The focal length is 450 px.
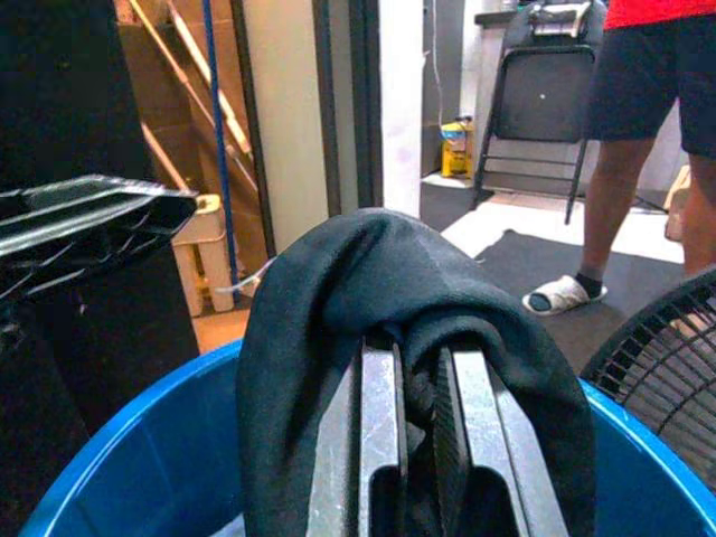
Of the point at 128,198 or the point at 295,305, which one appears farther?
the point at 128,198

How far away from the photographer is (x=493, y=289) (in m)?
0.101

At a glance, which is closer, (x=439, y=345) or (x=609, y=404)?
(x=439, y=345)

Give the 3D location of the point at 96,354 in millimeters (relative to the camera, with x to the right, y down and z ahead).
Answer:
(-237, 78, 409)

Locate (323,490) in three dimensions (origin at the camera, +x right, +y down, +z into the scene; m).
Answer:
(-0.005, 0.032, 0.065)

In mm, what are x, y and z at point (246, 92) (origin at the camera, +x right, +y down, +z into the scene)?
(-277, -430, 1109)

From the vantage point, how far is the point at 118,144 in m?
0.383

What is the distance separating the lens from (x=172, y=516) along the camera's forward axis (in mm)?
277

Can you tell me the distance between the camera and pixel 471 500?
6.9cm

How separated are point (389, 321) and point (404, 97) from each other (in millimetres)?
1146

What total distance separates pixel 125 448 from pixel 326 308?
19.4 centimetres

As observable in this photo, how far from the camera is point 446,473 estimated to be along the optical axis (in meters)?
0.075

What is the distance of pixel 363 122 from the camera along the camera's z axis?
1046 millimetres

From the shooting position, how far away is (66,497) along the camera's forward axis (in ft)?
0.679

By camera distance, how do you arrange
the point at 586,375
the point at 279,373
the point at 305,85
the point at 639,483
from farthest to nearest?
the point at 305,85 > the point at 586,375 > the point at 639,483 > the point at 279,373

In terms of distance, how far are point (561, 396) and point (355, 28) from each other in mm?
1028

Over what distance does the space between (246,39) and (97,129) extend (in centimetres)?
81.6

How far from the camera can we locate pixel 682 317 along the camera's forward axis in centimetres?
26.8

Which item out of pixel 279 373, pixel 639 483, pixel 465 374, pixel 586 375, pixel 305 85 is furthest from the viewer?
pixel 305 85

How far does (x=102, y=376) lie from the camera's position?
41.8 cm

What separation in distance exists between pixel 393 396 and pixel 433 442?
23mm

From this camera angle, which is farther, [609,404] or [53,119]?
[53,119]
